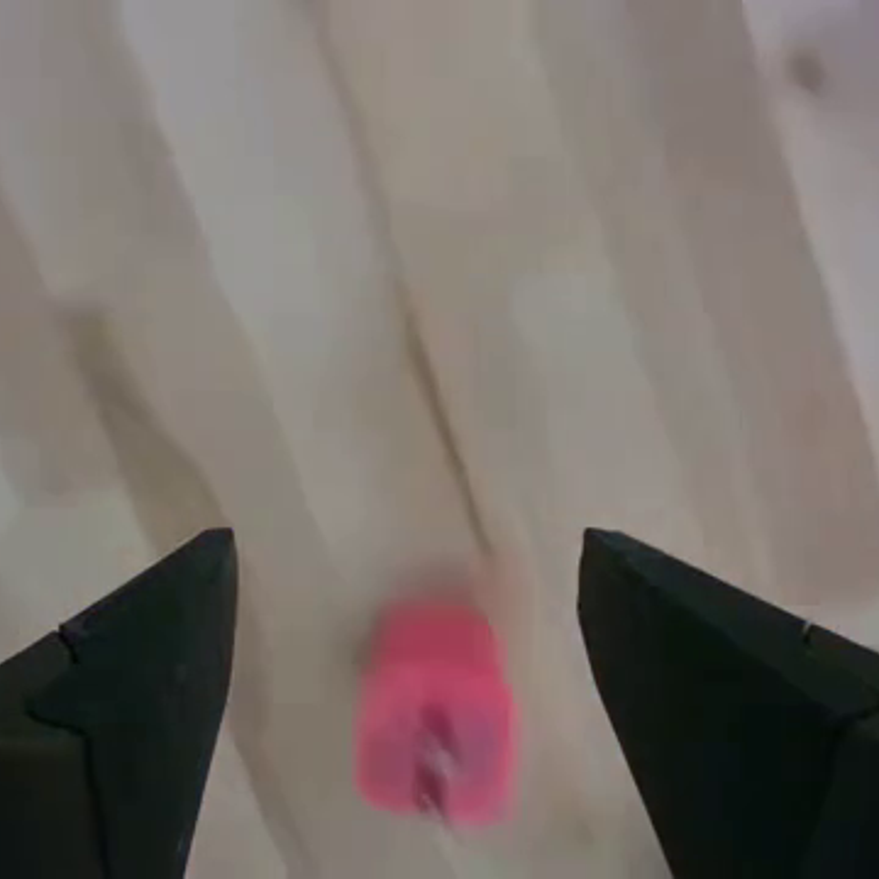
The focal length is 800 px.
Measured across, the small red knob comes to 3.6 cm.
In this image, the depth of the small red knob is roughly 17.8 cm.
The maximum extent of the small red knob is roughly 5.3 cm.
